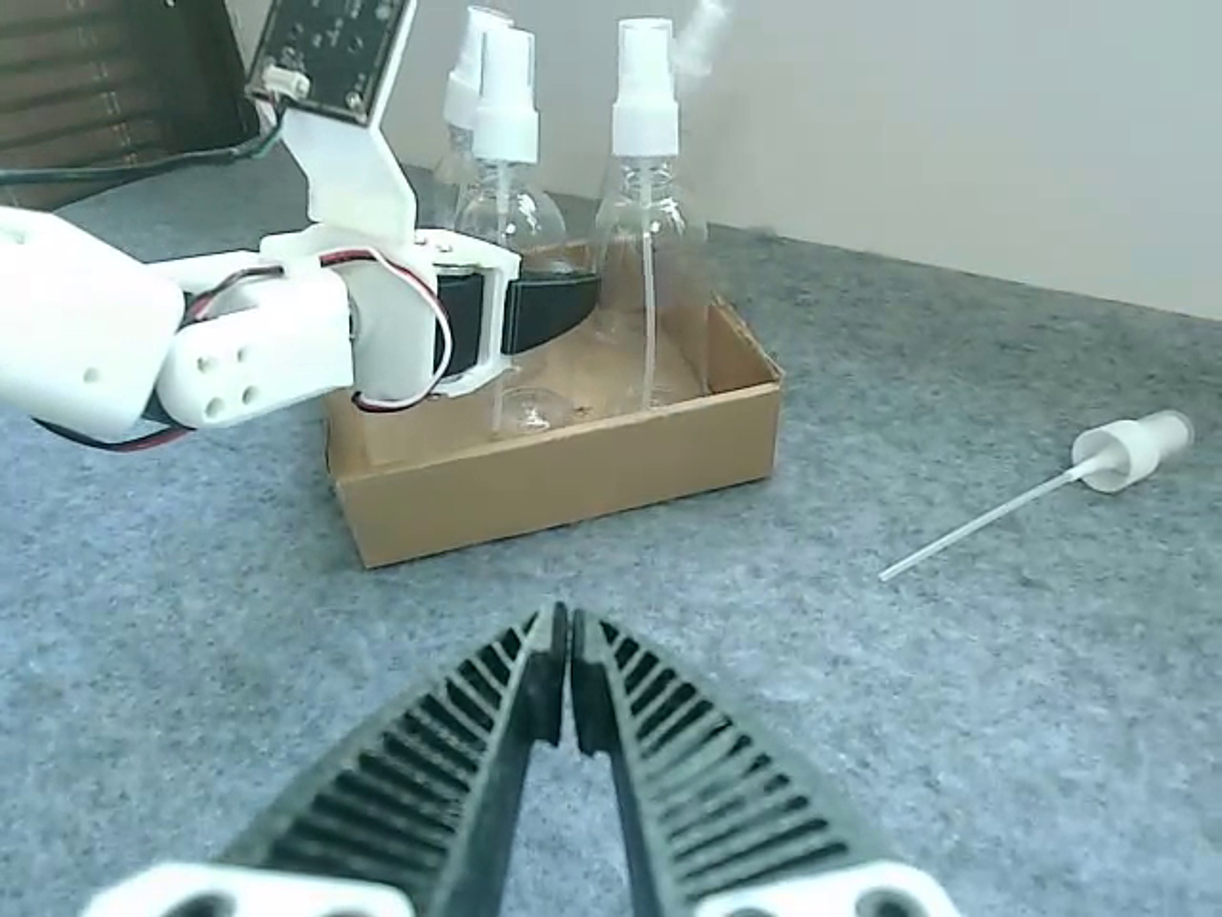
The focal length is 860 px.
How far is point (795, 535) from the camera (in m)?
0.298
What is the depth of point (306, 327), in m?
0.218
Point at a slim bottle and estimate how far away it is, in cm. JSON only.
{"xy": [455, 176], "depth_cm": 33.3}
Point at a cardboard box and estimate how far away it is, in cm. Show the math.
Pixel: (426, 482)
Opposite edges: (335, 487), (779, 381)
Apparent span = sqrt((779 - 335)^2 + (487 - 381)^2) = 456 px
Actual span: about 15.3 cm
Depth = focal length * actual span / apparent span = 860 * 15.3 / 456 = 28.9 cm
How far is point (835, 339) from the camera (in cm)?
40.1
